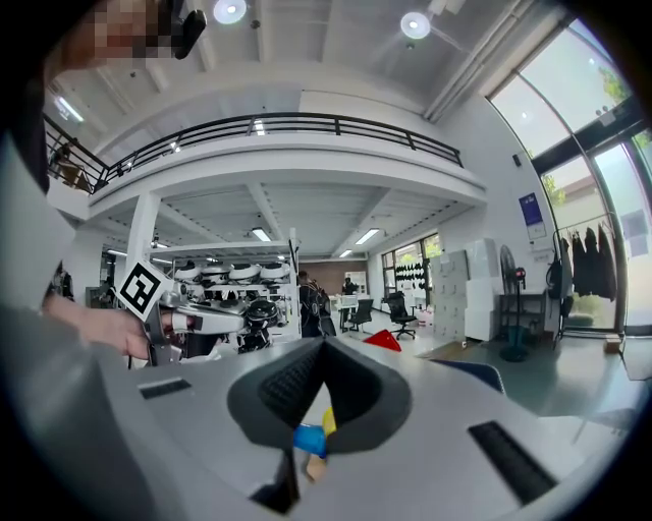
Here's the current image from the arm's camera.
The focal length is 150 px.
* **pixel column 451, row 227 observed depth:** 2.89 m
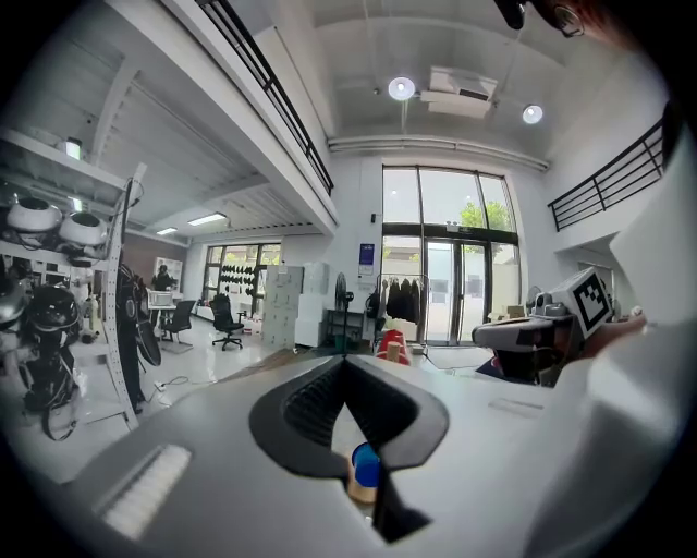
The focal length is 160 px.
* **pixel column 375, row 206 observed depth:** 3.62 m
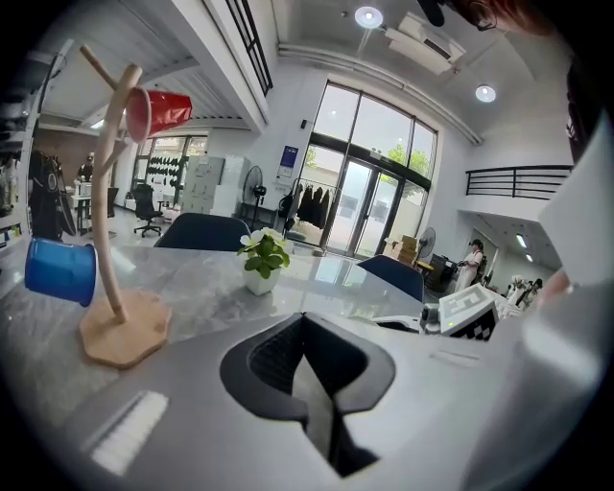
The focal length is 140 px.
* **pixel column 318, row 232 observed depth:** 3.58 m
